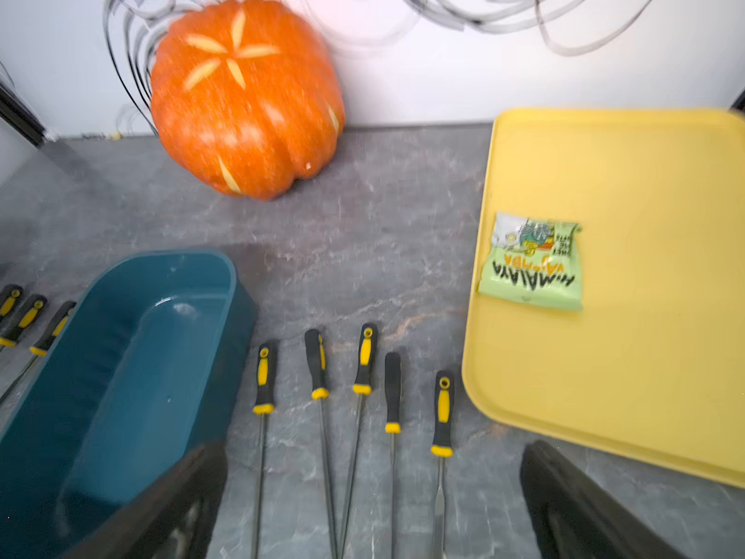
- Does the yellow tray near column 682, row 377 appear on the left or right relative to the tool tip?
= right
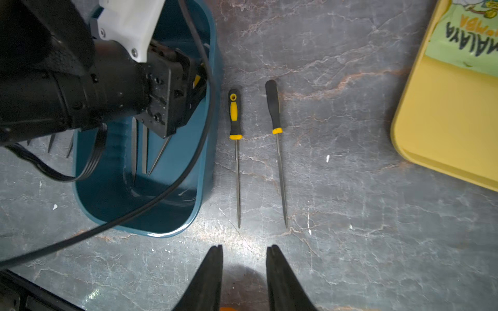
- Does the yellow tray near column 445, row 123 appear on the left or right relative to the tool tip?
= right
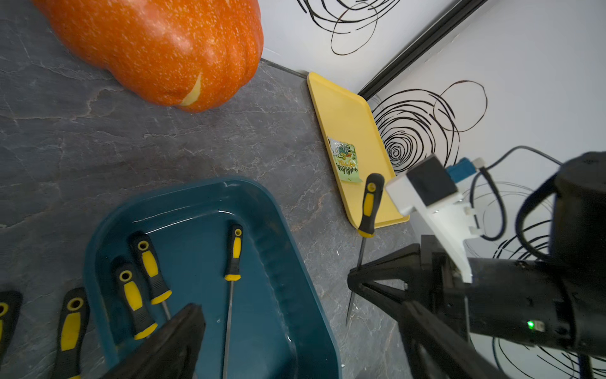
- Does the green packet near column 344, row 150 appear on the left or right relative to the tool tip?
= right
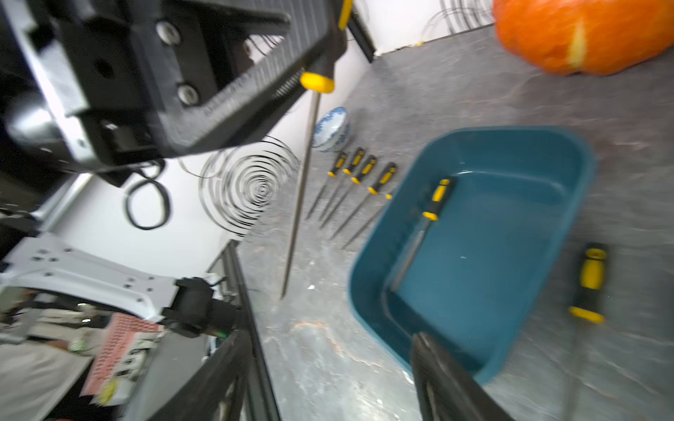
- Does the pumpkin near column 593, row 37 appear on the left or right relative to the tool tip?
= right
